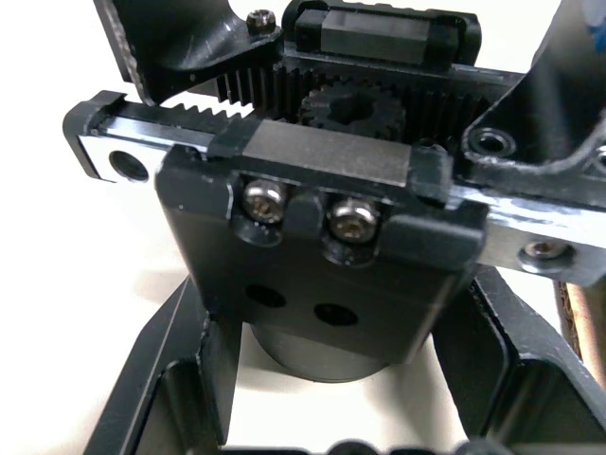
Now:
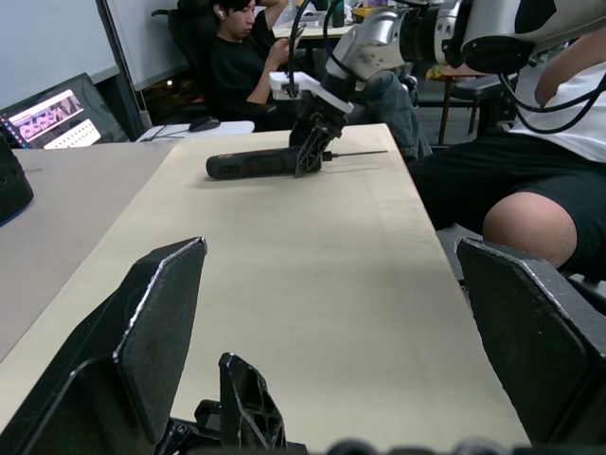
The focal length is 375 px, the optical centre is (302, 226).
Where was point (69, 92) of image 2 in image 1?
out of view
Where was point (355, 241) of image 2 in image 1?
out of view
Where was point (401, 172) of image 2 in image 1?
out of view
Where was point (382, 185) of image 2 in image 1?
out of view
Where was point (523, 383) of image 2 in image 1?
on the gripper
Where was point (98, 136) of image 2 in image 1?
out of view
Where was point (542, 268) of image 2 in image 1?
on the gripper
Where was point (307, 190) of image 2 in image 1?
out of view
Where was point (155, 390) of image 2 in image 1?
on the gripper
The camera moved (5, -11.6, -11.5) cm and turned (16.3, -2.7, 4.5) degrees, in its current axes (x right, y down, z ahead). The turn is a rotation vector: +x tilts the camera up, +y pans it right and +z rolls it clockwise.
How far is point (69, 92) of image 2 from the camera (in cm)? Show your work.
Match in image 1: out of view, so can't triangulate
Estimated depth ~ 95.4 cm
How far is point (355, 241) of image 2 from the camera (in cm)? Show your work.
Match in image 1: out of view, so can't triangulate
Estimated depth ~ 40.9 cm
